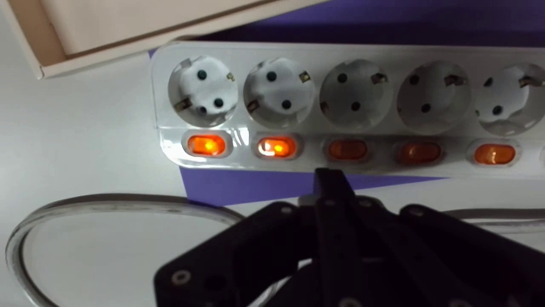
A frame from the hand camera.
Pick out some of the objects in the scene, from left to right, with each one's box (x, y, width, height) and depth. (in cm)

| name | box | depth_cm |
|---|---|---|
| grey power cable | [5, 194, 239, 113] | 23.5 |
| white power strip | [151, 42, 394, 136] | 18.7 |
| purple paper sheet | [181, 0, 364, 206] | 19.3 |
| grey power cable | [443, 209, 102, 26] | 23.1 |

